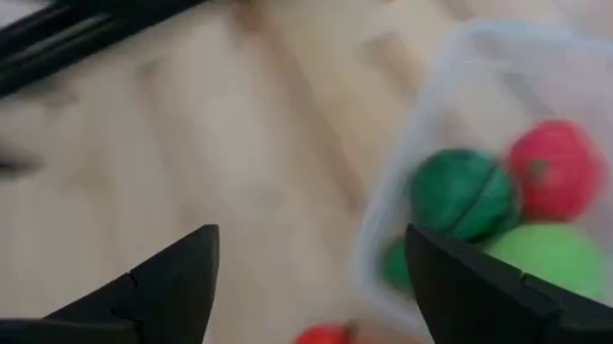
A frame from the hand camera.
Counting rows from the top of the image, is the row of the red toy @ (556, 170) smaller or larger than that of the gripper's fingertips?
The row number is smaller for the red toy @ (556, 170).
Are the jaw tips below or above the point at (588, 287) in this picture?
The jaw tips appear above the point at (588, 287) in the picture.
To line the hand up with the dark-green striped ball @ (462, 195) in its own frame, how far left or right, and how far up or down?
It's 8.6 cm right and 2.6 cm down in the gripper's frame.
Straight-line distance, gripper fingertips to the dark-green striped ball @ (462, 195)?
Something like 12.6 cm.
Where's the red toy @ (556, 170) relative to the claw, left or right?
Right, no doubt.
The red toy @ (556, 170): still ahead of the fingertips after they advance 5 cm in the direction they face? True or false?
true
